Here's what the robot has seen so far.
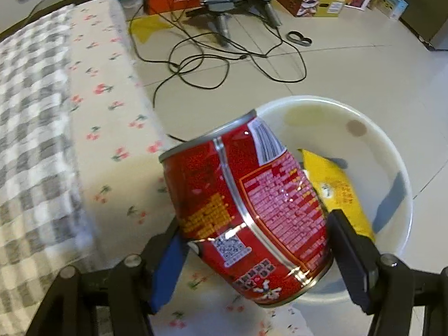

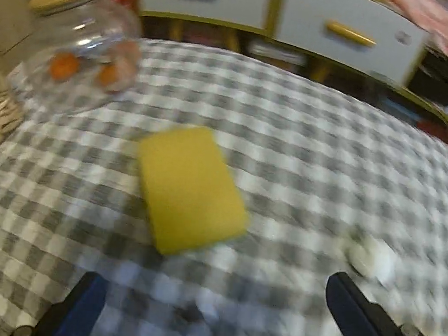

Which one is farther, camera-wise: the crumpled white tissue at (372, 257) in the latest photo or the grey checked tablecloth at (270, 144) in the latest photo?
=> grey checked tablecloth
